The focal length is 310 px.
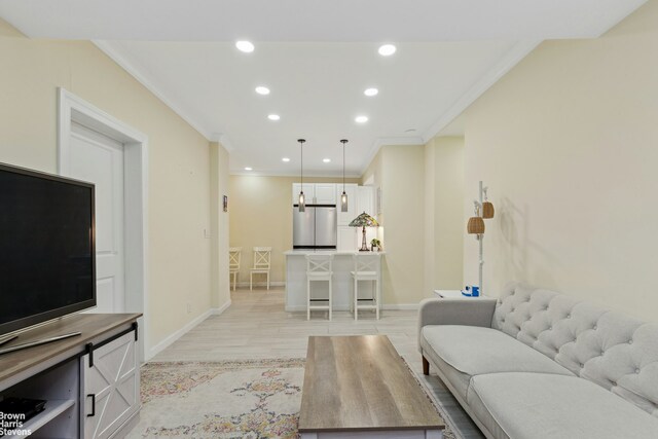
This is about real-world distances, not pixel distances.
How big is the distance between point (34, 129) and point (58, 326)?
1.19 m

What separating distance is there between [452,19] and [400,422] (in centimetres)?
214

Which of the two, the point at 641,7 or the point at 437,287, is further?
the point at 437,287

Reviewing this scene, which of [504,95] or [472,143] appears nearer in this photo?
[504,95]

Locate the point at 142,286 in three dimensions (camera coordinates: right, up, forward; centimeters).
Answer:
(-180, -64, 297)

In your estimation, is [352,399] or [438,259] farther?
[438,259]

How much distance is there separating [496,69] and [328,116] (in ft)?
6.42

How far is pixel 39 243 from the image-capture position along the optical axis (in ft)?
5.03

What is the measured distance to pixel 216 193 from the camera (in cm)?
488

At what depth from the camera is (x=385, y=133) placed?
15.7ft

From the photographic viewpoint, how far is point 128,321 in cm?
190

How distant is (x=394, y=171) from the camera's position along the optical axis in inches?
200

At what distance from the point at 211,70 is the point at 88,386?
2.57m

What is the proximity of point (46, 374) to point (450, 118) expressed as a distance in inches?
169

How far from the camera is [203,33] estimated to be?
6.32 feet

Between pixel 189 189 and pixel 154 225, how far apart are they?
1.00 m

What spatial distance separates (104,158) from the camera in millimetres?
2730

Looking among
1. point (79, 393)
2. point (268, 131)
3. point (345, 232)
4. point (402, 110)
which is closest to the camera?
point (79, 393)

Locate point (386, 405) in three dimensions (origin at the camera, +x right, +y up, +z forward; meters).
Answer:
(0.28, -0.91, 1.50)

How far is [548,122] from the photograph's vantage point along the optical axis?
229 centimetres

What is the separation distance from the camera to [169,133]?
3.55 metres

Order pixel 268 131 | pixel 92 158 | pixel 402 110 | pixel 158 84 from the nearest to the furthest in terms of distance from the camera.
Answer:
pixel 92 158 → pixel 158 84 → pixel 402 110 → pixel 268 131

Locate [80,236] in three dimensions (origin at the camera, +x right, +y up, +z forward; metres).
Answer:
(-1.44, -0.10, 1.79)
